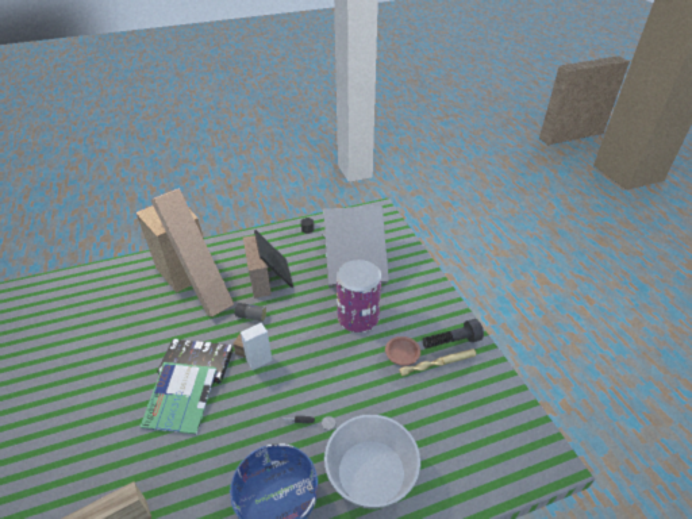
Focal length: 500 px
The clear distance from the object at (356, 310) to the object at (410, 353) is 41 mm.
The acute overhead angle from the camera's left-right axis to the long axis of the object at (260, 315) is 13 degrees.
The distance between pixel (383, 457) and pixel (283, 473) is 139 mm.
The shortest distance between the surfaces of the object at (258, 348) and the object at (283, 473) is 156 mm.
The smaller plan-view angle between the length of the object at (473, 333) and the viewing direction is 73 degrees.
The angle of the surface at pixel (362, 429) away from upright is 21 degrees.
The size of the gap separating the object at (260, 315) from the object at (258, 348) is 62 mm.
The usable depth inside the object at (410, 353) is 8 mm.
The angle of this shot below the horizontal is 42 degrees.
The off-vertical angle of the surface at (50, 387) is 90 degrees.
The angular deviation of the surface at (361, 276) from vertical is 90 degrees.
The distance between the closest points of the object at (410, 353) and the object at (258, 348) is 186 mm.
